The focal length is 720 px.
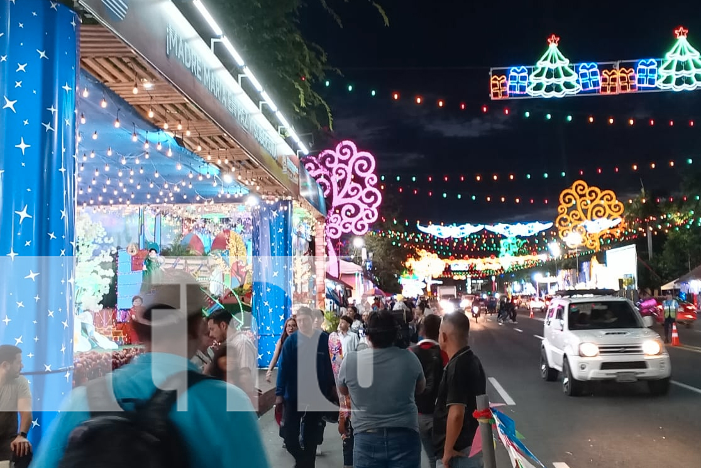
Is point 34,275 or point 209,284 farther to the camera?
point 209,284

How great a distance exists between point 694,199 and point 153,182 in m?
57.0

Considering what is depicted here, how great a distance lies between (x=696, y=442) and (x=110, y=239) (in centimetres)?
1415

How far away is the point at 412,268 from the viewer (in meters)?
72.2

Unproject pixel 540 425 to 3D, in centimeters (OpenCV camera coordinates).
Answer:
(282, 284, 1058)

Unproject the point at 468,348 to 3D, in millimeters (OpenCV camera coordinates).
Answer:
(825, 800, 5010)

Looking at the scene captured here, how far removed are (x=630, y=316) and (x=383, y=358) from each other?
35.0 ft

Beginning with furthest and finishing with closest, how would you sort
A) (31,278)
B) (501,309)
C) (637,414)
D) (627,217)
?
(627,217), (501,309), (637,414), (31,278)

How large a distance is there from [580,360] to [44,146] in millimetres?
9978

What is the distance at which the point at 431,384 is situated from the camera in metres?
5.83

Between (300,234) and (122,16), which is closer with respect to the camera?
(122,16)

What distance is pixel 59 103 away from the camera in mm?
6499

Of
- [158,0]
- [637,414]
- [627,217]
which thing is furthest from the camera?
[627,217]

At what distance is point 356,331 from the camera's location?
1346cm

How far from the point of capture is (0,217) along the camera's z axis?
6.11 metres

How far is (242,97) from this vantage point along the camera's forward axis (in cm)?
1197

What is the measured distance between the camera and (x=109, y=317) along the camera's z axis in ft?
55.1

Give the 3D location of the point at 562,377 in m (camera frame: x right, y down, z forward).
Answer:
(4.64, 3.15, 15.59)

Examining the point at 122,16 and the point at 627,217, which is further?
the point at 627,217

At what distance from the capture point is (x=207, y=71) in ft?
32.9

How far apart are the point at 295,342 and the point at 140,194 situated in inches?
459

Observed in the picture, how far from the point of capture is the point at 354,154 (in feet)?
69.6

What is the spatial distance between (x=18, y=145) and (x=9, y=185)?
0.35 metres
